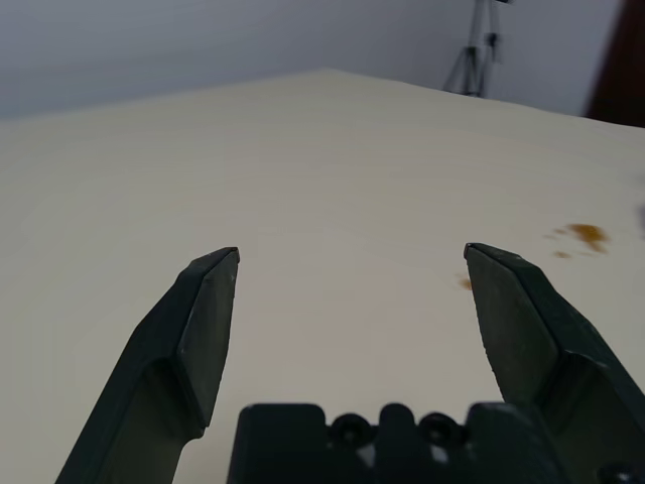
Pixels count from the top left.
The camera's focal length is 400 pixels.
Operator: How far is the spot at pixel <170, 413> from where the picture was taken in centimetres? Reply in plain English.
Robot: Depth: 7.9 cm.
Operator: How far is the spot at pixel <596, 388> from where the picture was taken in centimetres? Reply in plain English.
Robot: Depth: 7.0 cm.
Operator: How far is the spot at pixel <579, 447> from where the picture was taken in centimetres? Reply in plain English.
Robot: Depth: 7.4 cm.
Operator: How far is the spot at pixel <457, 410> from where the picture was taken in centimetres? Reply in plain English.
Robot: Depth: 21.2 cm.
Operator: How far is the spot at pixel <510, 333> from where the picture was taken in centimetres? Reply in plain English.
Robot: Depth: 9.3 cm.
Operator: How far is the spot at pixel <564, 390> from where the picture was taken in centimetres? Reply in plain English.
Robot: Depth: 7.7 cm.
